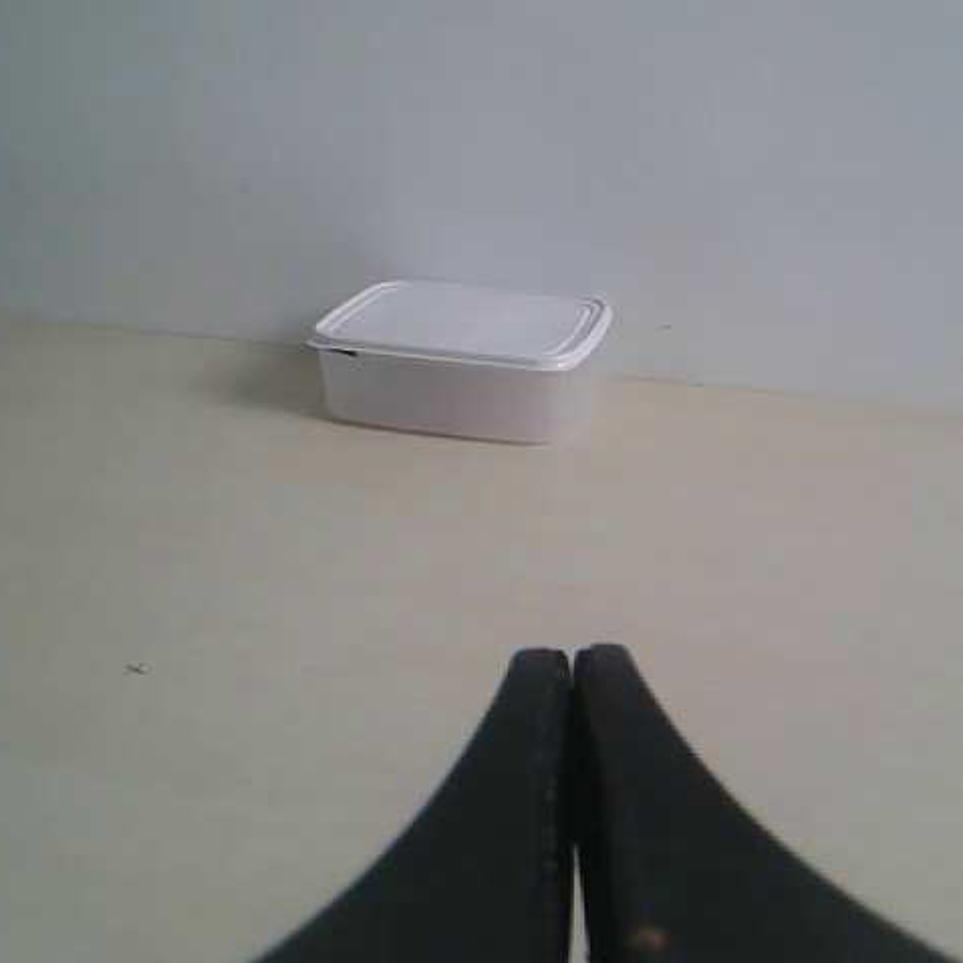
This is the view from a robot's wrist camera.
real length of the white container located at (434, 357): 18.6 cm.
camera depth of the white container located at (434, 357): 62.7 cm.
